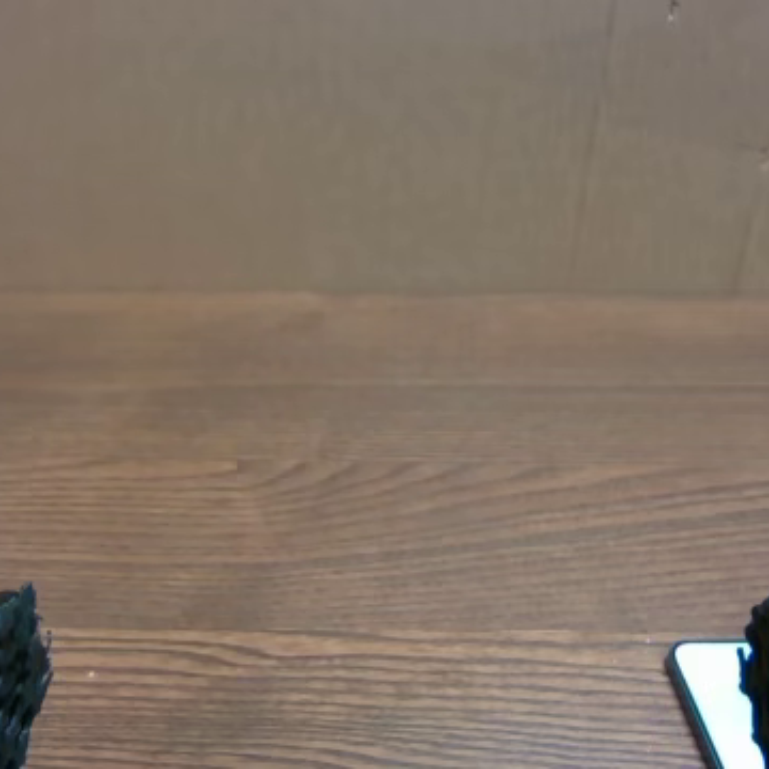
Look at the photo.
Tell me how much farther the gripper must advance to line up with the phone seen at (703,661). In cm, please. 13.0 centimetres more.
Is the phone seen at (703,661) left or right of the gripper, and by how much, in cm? That's 13.3 centimetres to the right.
